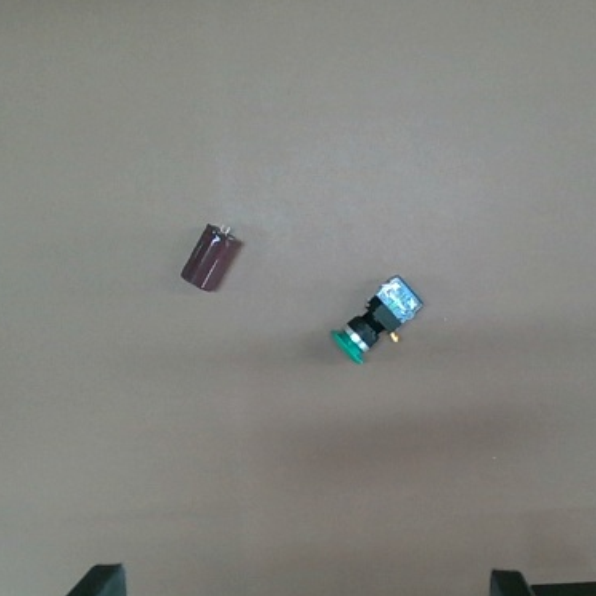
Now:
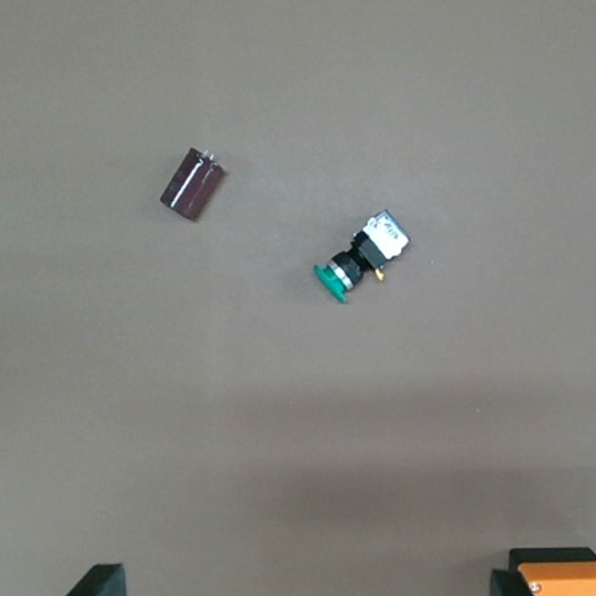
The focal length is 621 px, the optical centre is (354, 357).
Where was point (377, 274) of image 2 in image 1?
[392, 336]
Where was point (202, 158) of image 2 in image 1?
[218, 235]
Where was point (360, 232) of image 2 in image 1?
[374, 297]
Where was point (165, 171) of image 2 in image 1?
[184, 245]
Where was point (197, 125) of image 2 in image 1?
[212, 198]
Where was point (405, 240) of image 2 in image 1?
[417, 303]
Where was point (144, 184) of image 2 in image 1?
[164, 258]
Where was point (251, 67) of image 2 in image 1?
[261, 141]
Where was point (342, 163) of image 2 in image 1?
[354, 229]
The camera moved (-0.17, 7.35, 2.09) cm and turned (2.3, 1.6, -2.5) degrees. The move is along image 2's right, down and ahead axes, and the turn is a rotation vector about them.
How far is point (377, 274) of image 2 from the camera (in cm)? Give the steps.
Same point in image 1: (392, 336)
Lens distortion: small
With the camera's turn undone = (392, 336) rotated by (-2.3, -1.6, 2.5) degrees = (375, 362)
Disparity in y = 362 − 274 = 88 px
Pixels from centre = 362 − 357 = 5 px
Depth = (focal length × move down − pixels from centre × move ahead) / disparity = (621 × 7.35 − 5 × 2.09) / 88 = (4564.35 − 10.45) / 88 = 4553.9 / 88 = 51.7 cm
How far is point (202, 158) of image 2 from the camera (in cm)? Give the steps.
Same point in image 1: (218, 235)
Lens distortion: small
With the camera's turn undone = (218, 235) rotated by (-2.3, -1.6, 2.5) degrees = (206, 254)
Disparity in y = 254 − 158 = 96 px
Pixels from centre = 254 − 357 = -103 px
Depth = (focal length × move down − pixels from centre × move ahead) / disparity = (621 × 7.35 − (-103) × 2.09) / 96 = (4564.35 − (-215.27)) / 96 = 4779.62 / 96 = 49.8 cm
